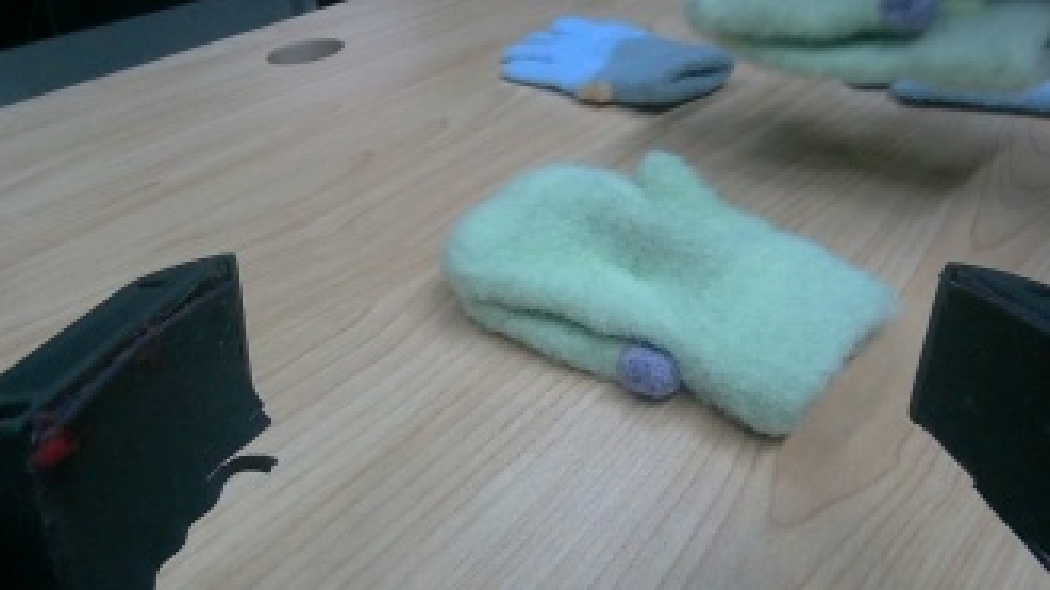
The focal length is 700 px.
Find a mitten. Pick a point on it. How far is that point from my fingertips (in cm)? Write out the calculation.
Where the fingertips would meet: pixel (576, 308), depth ≈ 11.4 cm
Mitten: pixel (607, 266), depth ≈ 19.0 cm
Forward = object depth − fingertip depth = 19.0 − 11.4 = 7.6 cm
Right of the fingertips ≈ 1.5 cm
Down from the fingertips ≈ -0.6 cm
Total distance = √(forward² + right² + down²) = √(7.6² + 1.5² + (-0.6)²) = 7.8 cm
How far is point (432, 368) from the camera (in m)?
0.192
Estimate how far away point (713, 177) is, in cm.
26.7
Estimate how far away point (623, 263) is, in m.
0.191
